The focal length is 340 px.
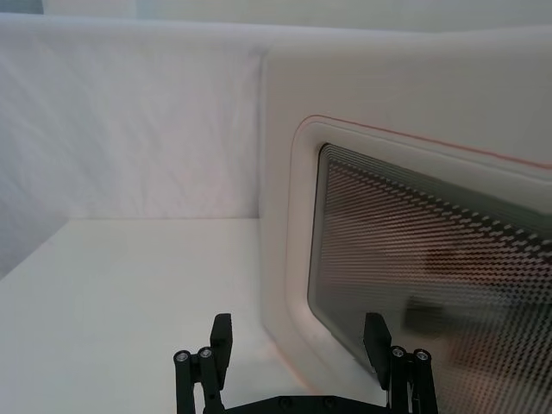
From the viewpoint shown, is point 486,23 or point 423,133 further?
point 486,23

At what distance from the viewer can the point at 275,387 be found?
0.268 m

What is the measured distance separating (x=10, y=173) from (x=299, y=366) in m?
0.499

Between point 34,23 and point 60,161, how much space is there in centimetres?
18.1

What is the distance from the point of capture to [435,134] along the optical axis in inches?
5.32

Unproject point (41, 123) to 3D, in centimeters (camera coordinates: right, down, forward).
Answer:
(-33.4, -11.8, 47.7)

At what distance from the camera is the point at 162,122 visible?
1.643 ft

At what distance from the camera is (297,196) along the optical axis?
0.243 metres

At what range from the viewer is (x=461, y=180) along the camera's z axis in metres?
0.131

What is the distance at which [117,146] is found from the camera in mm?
505

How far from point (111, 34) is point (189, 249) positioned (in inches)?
11.96

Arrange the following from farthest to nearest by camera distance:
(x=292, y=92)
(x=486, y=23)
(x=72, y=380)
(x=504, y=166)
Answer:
(x=486, y=23) → (x=72, y=380) → (x=292, y=92) → (x=504, y=166)

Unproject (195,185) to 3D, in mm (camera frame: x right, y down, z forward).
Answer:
(-133, -35, 547)

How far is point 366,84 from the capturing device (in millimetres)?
156

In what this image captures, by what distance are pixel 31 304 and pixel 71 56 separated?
31.7 centimetres

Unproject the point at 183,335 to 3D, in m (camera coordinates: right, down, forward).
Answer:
(-0.090, 0.122, 0.322)

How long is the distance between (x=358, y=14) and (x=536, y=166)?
0.563 metres

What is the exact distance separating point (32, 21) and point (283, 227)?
17.15 inches

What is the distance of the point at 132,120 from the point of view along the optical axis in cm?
49.3

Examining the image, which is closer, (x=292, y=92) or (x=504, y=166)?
(x=504, y=166)

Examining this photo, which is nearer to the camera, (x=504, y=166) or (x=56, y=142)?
(x=504, y=166)

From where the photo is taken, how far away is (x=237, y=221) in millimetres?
569

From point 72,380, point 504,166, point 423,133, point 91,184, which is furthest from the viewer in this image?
point 91,184
